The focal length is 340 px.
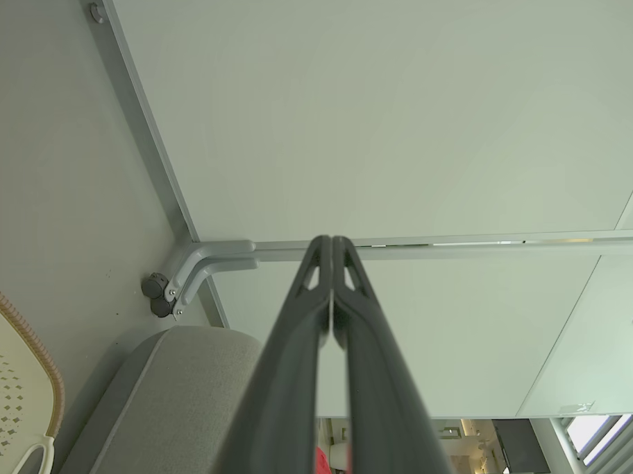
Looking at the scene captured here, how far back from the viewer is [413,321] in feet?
3.75

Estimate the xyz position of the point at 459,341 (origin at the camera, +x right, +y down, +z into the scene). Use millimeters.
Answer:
(506, 370, 1193)

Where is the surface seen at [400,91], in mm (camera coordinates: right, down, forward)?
(173, -299, 688)

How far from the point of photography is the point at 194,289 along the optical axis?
0.96 m

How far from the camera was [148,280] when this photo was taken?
840 mm

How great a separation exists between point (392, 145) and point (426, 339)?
0.74 metres

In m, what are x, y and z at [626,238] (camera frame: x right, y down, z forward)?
(0.839, 0.005, 0.881)

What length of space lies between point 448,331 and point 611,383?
78.6 cm

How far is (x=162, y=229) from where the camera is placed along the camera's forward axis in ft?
3.06

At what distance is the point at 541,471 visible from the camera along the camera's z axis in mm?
3869

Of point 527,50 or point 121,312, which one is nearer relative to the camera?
point 527,50

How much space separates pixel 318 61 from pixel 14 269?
64.0 centimetres

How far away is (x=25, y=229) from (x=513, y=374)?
154.3 centimetres

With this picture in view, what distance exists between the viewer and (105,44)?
705 millimetres

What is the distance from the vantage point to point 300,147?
30.92 inches

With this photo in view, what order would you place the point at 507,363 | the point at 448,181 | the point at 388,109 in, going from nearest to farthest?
the point at 388,109 < the point at 448,181 < the point at 507,363

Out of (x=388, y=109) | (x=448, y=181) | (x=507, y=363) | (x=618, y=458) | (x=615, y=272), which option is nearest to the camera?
(x=388, y=109)

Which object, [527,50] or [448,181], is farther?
[448,181]

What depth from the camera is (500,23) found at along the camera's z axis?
59.5 centimetres

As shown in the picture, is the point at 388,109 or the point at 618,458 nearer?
the point at 388,109

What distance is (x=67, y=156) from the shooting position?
2.059ft

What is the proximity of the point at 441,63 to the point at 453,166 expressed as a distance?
0.769 feet

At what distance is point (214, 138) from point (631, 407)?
1.99m
